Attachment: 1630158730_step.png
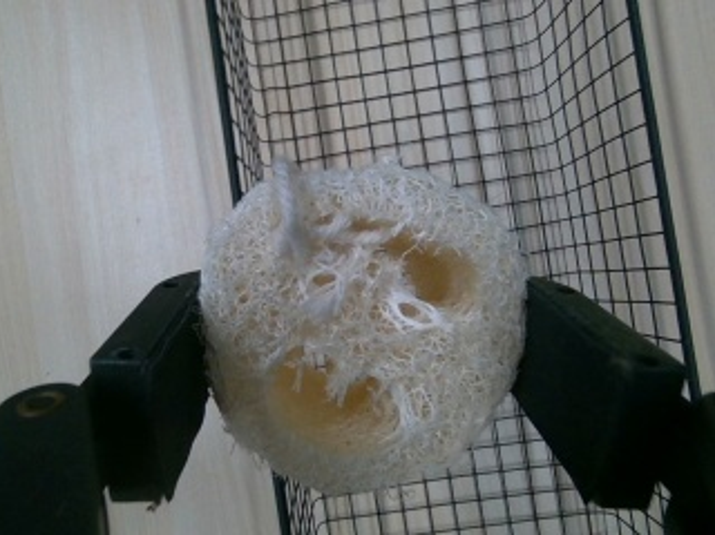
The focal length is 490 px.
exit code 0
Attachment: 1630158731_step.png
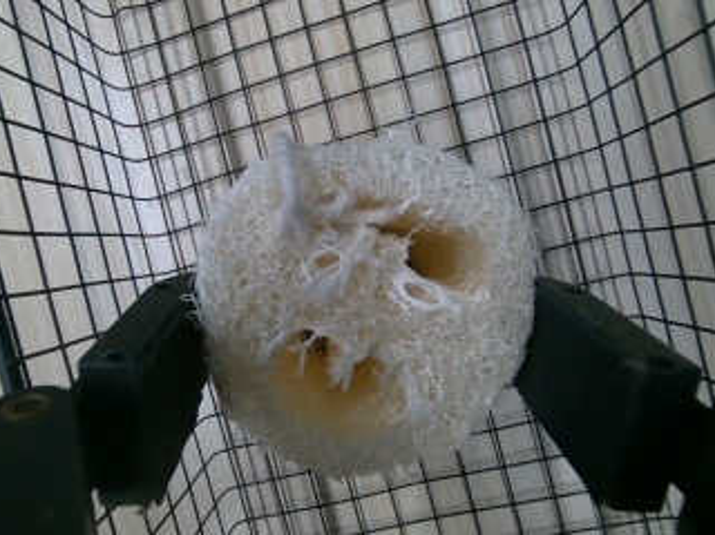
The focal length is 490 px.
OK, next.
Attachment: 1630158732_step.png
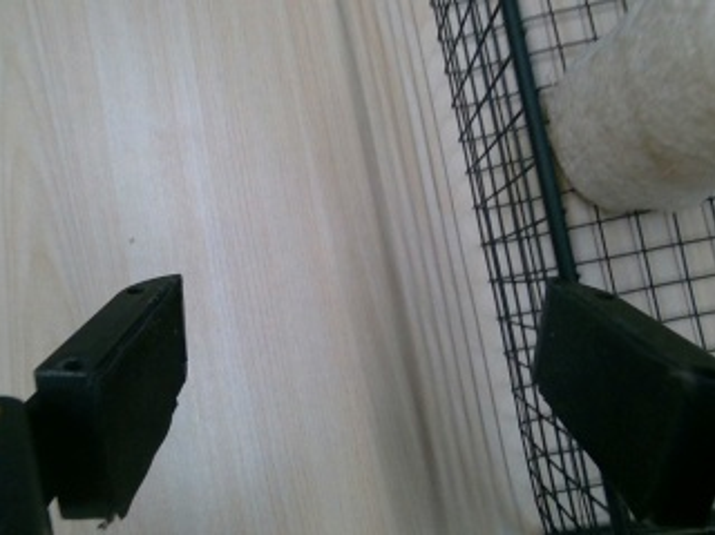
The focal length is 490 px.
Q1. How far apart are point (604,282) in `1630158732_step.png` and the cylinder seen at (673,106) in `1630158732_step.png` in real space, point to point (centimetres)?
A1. 7.7 centimeters

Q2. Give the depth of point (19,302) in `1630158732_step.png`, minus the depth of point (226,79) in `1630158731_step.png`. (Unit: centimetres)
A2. 2.4 centimeters

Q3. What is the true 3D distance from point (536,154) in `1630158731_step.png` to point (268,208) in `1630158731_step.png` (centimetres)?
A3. 12.1 centimeters

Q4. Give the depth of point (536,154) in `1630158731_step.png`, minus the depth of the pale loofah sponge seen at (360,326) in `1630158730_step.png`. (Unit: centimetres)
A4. 8.0 centimeters

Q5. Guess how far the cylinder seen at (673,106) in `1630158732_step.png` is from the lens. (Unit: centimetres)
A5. 12.3 centimeters

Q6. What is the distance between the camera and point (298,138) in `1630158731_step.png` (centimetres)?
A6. 16.2 centimeters

